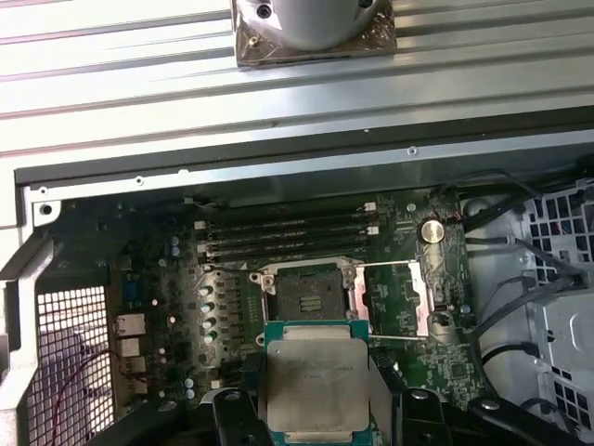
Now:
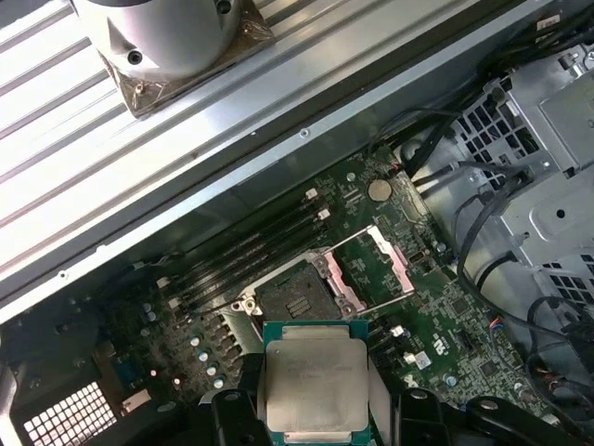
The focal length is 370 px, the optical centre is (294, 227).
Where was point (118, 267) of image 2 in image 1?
[174, 194]
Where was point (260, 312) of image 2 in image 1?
[273, 292]
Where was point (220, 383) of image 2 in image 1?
[210, 339]
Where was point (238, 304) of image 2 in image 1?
[257, 276]
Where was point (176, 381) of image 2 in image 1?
[172, 319]
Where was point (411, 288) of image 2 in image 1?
[426, 334]
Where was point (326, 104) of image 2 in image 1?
[444, 134]
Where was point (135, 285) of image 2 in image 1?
[172, 217]
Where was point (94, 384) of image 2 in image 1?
[101, 288]
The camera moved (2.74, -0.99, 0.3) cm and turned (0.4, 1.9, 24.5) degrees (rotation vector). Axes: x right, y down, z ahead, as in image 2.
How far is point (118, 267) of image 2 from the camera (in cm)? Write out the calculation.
Match in image 1: (174, 194)
Lens distortion: small
With the camera's turn undone = (174, 194) rotated by (-0.4, -1.9, -24.5) degrees = (158, 252)
Shift in x = 158 − 118 = 40 px
Pixels from centre = 158 − 294 = -136 px
Depth = (focal length × move right − pixels from centre × move ahead) ÷ shift = (370 × 2.74 − (-136) × 0.3) ÷ 40 = (1013.8 − (-40.8)) ÷ 40 = 1054.6 ÷ 40 = 26.4 cm
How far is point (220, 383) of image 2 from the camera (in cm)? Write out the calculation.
Match in image 1: (210, 339)
Lens distortion: small
With the camera's turn undone = (210, 339) rotated by (-0.4, -1.9, -24.5) degrees = (252, 370)
Shift in x = 252 − 220 = 32 px
Pixels from centre = 252 − 294 = -42 px
Depth = (focal length × move right − pixels from centre × move ahead) ÷ shift = (370 × 2.74 − (-42) × 0.3) ÷ 32 = (1013.8 − (-12.6)) ÷ 32 = 1026.4 ÷ 32 = 32.1 cm
